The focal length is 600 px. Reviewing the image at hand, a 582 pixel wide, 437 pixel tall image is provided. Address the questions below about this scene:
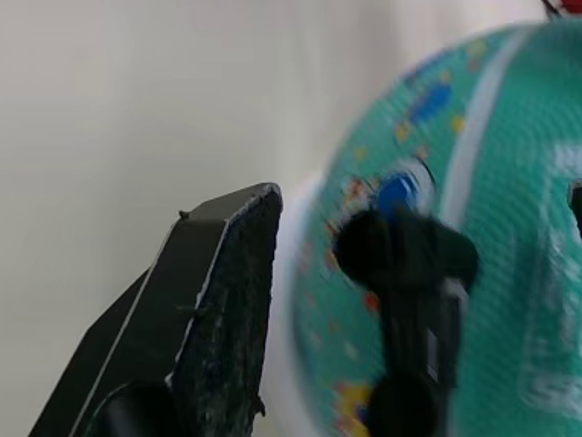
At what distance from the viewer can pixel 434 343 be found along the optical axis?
91mm

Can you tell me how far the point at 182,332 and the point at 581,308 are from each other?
0.068 meters

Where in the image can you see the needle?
(401,262)

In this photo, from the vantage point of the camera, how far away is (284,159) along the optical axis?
0.227 m

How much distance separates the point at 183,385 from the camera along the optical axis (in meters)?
0.064

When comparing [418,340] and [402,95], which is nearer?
[418,340]

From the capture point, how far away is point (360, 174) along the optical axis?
0.135m

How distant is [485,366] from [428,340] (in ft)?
0.058

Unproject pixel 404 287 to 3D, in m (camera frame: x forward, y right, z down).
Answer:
(0.090, 0.017, 0.010)

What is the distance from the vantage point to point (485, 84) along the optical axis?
0.121 meters

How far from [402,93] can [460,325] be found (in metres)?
0.063

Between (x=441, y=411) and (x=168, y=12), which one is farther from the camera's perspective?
(x=168, y=12)

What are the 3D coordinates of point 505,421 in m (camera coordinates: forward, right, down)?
(0.101, 0.036, 0.034)

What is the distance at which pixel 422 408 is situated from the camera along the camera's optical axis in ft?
0.288

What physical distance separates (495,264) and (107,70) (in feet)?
0.424

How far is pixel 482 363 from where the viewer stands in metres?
0.101

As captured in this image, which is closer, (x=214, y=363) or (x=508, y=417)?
(x=214, y=363)

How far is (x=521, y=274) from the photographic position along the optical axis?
100mm
